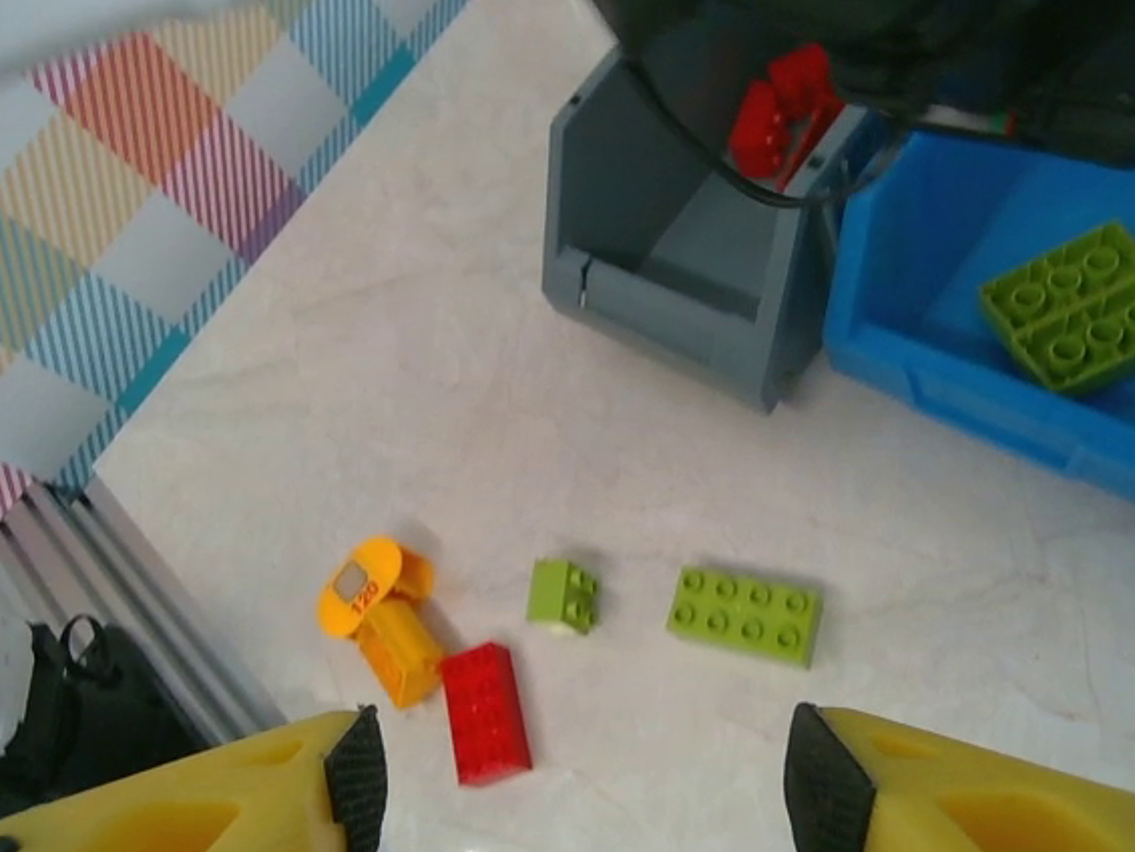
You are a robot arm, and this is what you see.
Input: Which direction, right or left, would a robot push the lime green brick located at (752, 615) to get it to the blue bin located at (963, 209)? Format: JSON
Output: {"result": "right"}
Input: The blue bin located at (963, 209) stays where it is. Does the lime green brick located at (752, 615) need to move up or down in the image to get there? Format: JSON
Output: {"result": "up"}
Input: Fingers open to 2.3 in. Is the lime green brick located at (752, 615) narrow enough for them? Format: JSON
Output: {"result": true}
